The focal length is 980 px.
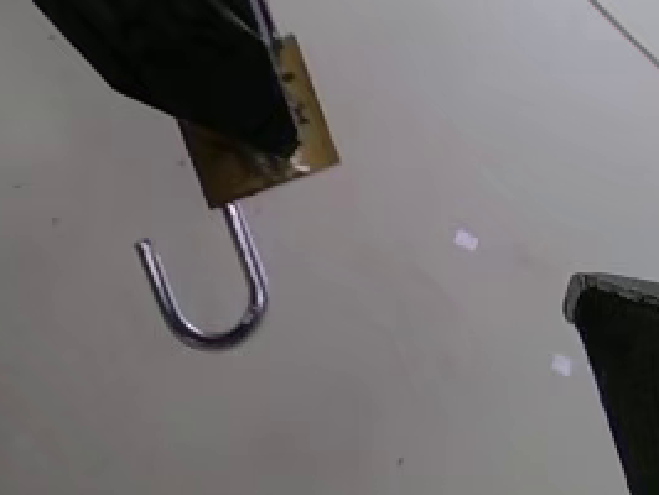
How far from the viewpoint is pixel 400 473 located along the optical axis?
205 millimetres

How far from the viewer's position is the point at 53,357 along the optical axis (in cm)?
18.8

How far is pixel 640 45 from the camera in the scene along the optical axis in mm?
326

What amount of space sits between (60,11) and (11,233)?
6.7 centimetres

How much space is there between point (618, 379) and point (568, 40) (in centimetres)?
23.0

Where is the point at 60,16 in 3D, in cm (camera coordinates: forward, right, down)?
(14.7, -4.1, -3.6)

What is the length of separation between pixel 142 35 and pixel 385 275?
0.339ft

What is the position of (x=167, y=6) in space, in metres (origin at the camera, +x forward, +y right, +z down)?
(0.144, -0.024, -0.036)

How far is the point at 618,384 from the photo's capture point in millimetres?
101

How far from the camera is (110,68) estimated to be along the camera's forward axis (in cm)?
15.0

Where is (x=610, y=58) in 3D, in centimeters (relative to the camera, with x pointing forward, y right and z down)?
(31.6, 8.2, -5.7)

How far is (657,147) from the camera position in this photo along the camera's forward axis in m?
0.302

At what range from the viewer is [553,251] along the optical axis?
0.263 metres

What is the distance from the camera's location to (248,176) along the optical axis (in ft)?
0.535

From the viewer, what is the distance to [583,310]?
0.353 feet
